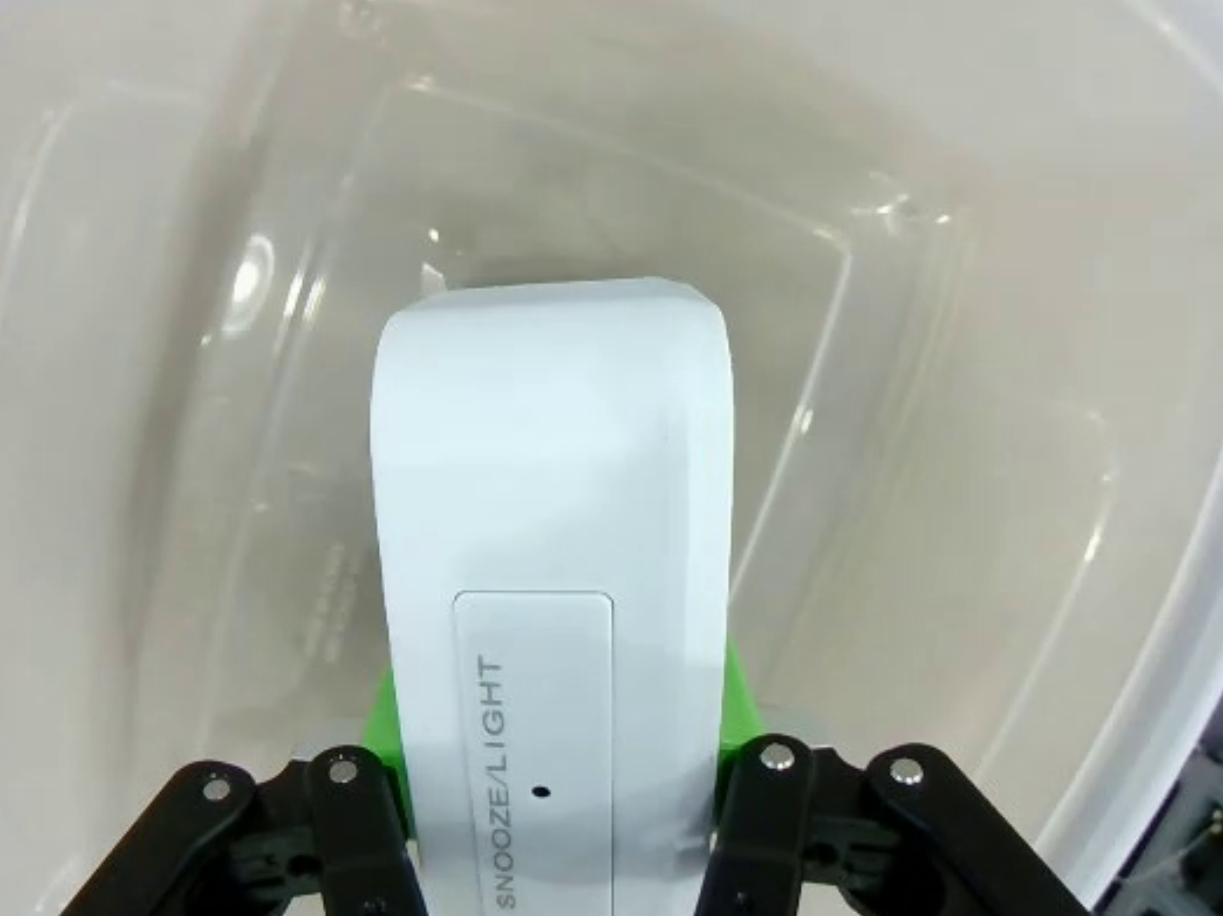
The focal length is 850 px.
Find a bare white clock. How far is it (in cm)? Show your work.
Location: (551, 479)
Opposite edges: (385, 610), (725, 610)
Span in pixels = 725 - 385 = 340 px
Real span ~ 4.1 cm
Distance = focal length * real span / span in pixels = 850 * 4.1 / 340 = 10.2 cm
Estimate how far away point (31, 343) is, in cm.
12.1
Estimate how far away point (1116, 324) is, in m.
0.138
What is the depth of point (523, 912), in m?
0.114
